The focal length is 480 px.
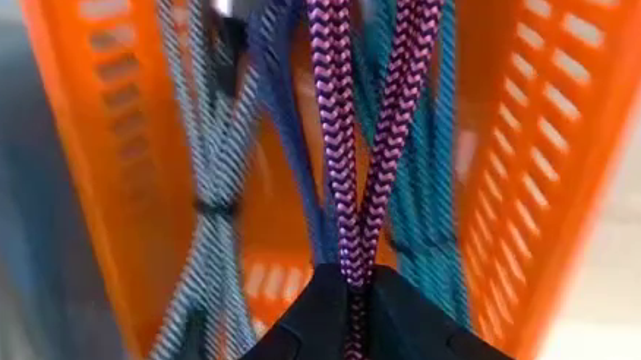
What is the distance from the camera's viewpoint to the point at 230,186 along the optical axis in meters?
0.13

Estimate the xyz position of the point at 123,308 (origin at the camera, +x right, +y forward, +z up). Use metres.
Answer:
(-0.051, 0.118, -0.033)

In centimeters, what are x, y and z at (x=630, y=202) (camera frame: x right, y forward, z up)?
(9.7, 15.1, -0.7)

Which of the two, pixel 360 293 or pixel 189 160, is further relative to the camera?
pixel 189 160

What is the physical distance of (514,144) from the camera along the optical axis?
0.401 feet

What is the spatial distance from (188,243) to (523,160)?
0.09m

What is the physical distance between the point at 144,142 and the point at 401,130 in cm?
6.7

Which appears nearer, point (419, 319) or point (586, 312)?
point (419, 319)

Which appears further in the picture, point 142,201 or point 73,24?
point 142,201

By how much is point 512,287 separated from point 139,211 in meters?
0.10

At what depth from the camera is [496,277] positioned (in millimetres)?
127

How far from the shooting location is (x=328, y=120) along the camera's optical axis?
0.306 ft

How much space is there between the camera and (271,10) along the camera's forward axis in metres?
0.12

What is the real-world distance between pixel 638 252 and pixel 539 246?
2.94 inches

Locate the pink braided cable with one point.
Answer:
[350,280]

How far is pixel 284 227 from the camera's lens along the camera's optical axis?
17.0cm

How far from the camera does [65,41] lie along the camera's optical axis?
9.6 cm

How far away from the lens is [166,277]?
0.13 m
